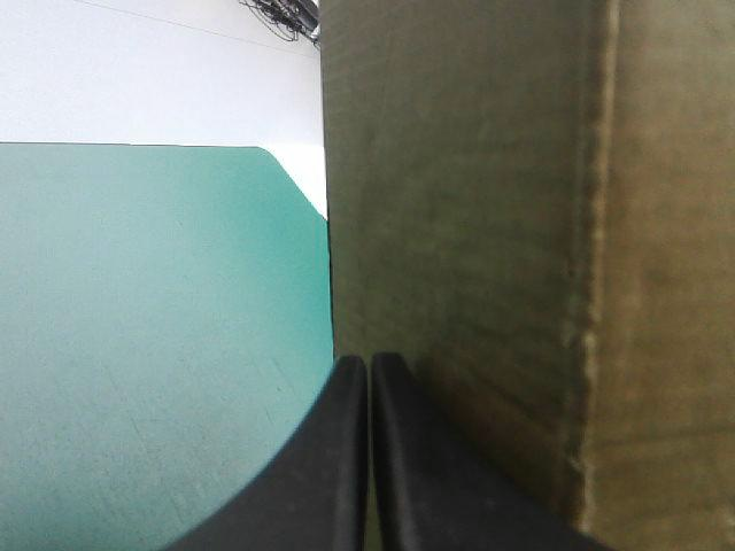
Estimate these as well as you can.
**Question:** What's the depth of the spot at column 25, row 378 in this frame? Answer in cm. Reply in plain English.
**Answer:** The depth of the spot at column 25, row 378 is 45 cm.

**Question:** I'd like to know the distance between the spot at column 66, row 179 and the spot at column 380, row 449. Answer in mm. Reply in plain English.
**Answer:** As the crow flies, the spot at column 66, row 179 to the spot at column 380, row 449 is 613 mm.

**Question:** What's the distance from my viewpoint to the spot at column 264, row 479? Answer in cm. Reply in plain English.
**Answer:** The camera is separated from the spot at column 264, row 479 by 7 cm.

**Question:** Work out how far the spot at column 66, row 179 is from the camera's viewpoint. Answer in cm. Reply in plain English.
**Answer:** The distance from the camera to the spot at column 66, row 179 is 61 cm.

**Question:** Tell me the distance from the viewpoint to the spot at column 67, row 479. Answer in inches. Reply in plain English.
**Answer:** The depth of the spot at column 67, row 479 is 17 in.

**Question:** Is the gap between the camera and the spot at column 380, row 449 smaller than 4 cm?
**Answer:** no

